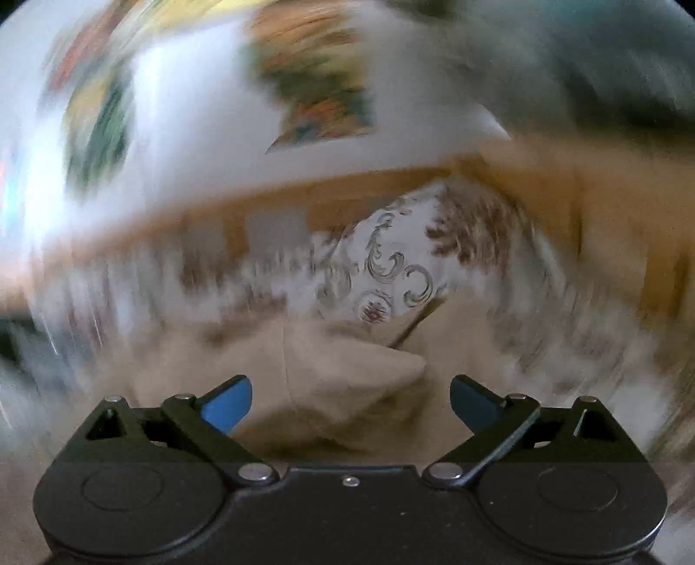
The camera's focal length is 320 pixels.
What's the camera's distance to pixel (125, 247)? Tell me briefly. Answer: From the viewpoint of this photo, pixel (125, 247) is 62.3 cm away.
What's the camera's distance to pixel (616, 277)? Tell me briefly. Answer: From the viewpoint of this photo, pixel (616, 277) is 31.7 cm away.
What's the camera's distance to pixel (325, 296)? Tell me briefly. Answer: From the viewpoint of this photo, pixel (325, 296) is 47.9 cm away.
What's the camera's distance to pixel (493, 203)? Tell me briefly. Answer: From the viewpoint of this photo, pixel (493, 203) is 49.9 cm away.
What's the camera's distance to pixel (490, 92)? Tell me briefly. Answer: From the viewpoint of this photo, pixel (490, 92) is 39.4 cm away.
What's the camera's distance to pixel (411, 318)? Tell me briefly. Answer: From the viewpoint of this photo, pixel (411, 318) is 39.3 cm away.
